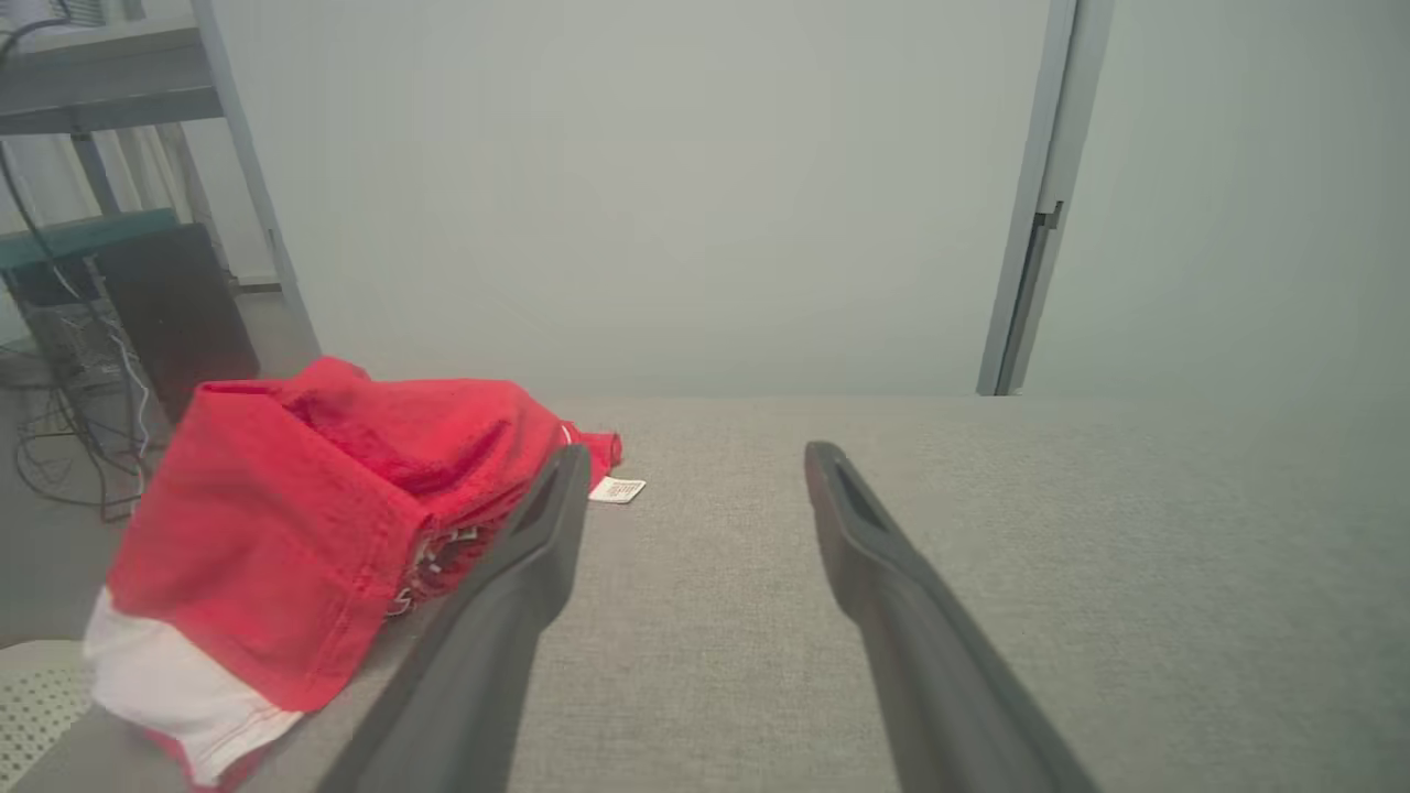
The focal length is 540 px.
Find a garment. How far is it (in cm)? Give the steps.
Pixel: (339, 486)
Edge pixels: (206, 384), (392, 612)
Size in pixels = √((392 − 206)² + (612 − 384)²) = 294 px
Real size ≈ 12.9 cm
Distance = focal length × real size / size in pixels = 540 × 12.9 / 294 = 23.7 cm
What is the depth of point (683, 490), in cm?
34.4
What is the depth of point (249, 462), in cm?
22.2
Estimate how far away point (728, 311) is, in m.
0.72
